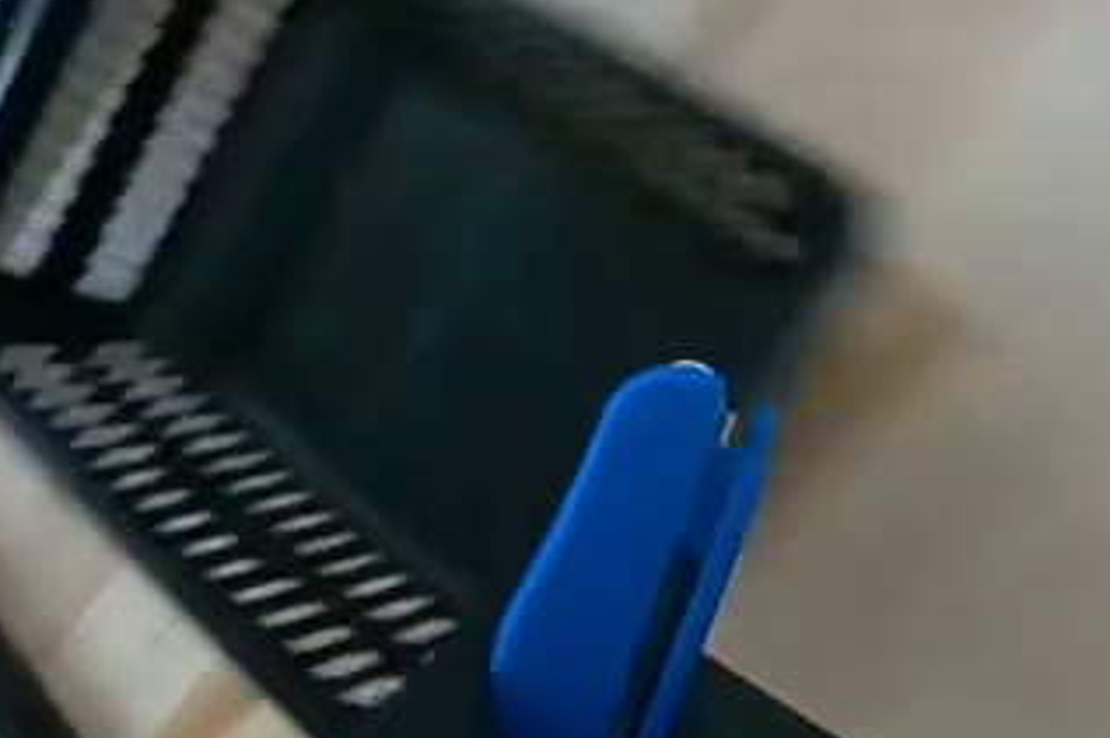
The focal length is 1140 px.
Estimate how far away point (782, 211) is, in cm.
16.3
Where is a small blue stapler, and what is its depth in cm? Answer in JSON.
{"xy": [611, 575], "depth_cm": 9.5}
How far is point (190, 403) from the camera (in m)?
0.25
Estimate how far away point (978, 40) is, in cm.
18.5
